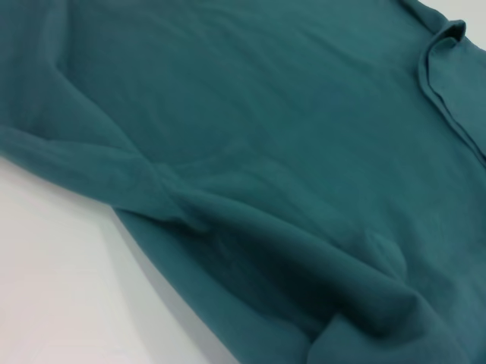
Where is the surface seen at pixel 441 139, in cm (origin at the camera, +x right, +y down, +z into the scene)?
(15.4, -3.4, 35.4)

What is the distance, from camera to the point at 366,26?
457 mm

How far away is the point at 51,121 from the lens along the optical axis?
1.004ft

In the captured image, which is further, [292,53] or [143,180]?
[292,53]

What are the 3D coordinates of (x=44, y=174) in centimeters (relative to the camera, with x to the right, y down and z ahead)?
(-11.4, -0.6, 27.5)

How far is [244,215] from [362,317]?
0.082 metres

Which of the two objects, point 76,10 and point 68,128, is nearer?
point 68,128

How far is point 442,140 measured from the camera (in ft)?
1.159

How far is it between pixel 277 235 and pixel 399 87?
211mm

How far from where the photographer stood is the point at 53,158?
0.275 m

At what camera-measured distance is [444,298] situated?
0.260 m

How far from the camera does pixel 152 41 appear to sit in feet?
1.288

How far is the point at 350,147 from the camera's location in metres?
0.335

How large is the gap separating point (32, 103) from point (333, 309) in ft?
0.775

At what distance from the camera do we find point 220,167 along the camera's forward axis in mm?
305

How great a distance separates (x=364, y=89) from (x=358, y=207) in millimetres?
131

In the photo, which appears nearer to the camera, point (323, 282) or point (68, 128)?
point (323, 282)
